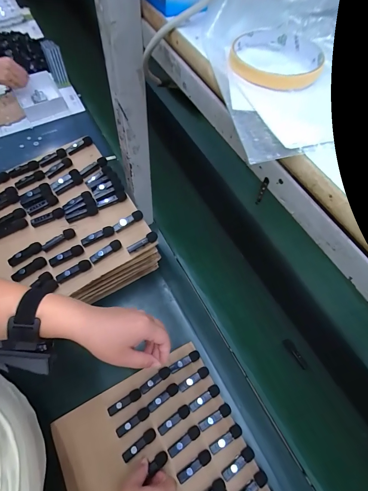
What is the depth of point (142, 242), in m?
0.499
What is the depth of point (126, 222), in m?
0.519
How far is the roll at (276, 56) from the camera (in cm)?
23.1
